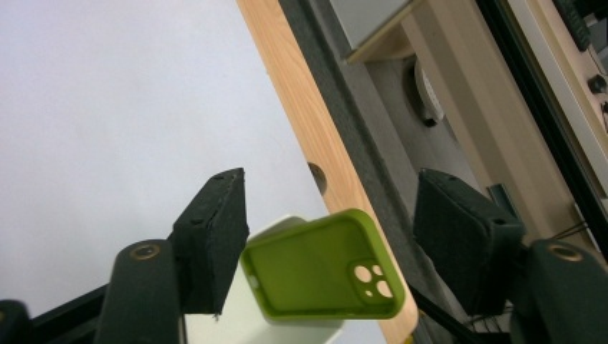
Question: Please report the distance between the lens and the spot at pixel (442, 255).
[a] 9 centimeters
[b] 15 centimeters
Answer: a

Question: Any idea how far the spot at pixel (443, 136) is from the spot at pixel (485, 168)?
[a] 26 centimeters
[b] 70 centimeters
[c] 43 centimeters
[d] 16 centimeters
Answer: b

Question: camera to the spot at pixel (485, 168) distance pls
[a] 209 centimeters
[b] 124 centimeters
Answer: b

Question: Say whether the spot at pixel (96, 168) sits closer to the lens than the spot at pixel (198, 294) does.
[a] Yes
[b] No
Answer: b

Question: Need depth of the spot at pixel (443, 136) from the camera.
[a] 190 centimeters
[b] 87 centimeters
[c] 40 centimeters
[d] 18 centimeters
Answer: a

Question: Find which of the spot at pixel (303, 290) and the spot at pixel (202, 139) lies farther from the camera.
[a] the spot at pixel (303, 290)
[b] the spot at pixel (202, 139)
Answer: b

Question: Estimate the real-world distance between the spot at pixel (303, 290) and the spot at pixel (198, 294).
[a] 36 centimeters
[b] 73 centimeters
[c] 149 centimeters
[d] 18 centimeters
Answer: d

